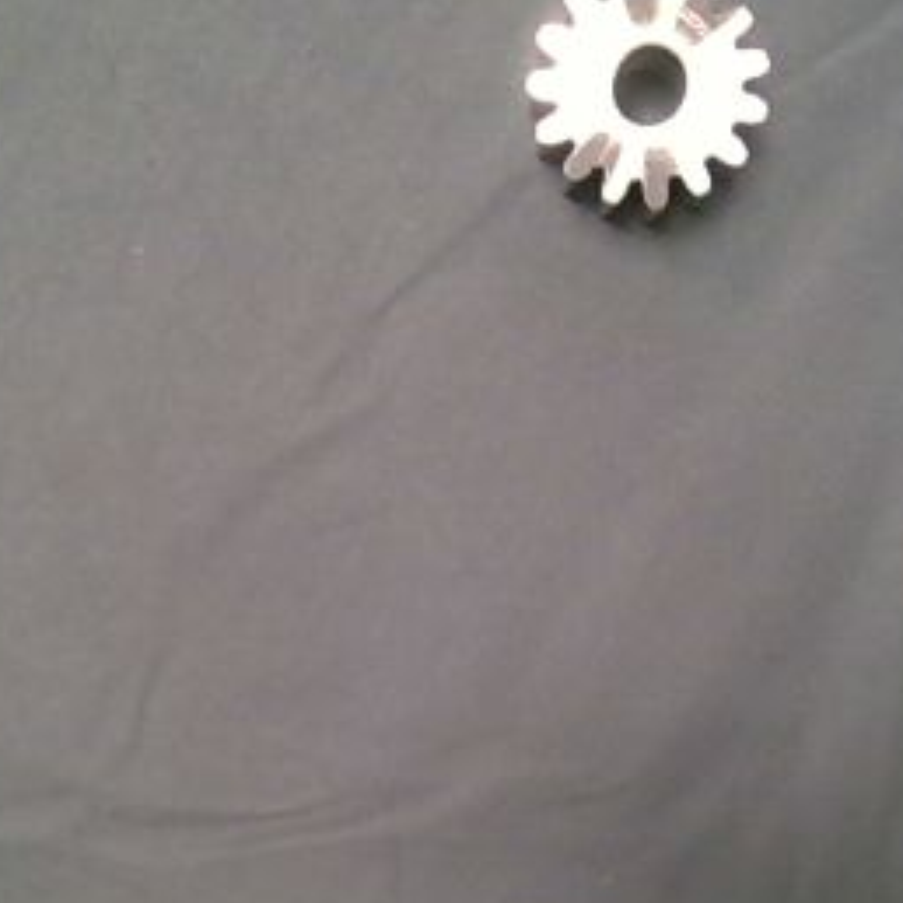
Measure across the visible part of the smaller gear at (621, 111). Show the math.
Physical size ≈ 4.9 cm
Opposite edges: (565, 168), (725, 7)
Size in the image = √((725 − 565)² + (168 − 7)²) = 227 px
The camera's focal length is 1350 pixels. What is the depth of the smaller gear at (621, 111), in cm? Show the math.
Distance = focal length × physical size / size in the image = 1350 × 4.9 / 227 = 29.1 cm
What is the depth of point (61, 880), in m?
0.36
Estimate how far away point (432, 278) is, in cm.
32.5
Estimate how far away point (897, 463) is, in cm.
33.1
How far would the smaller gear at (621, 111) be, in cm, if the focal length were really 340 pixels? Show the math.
Distance = focal length × physical size / size in the image = 340 × 4.9 / 227 = 7.3 cm
